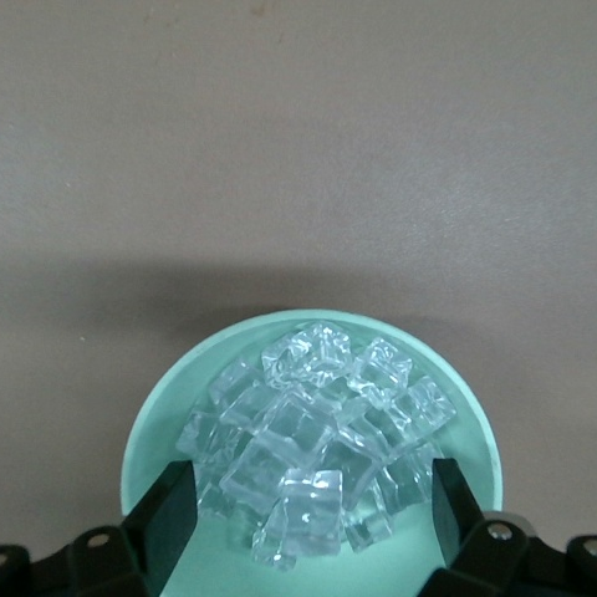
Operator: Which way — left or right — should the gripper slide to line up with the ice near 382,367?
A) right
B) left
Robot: A
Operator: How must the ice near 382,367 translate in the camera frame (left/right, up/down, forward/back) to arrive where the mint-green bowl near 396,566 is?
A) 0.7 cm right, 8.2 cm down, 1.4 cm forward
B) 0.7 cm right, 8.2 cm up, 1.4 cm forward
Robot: A
